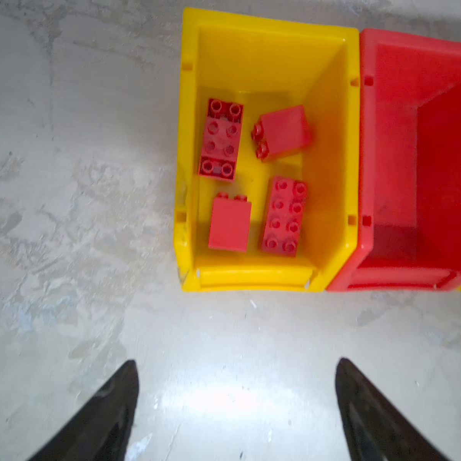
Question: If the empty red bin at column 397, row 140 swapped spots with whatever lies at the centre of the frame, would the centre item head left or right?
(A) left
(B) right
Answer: (B)

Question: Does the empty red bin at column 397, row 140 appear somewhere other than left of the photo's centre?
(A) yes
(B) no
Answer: (A)

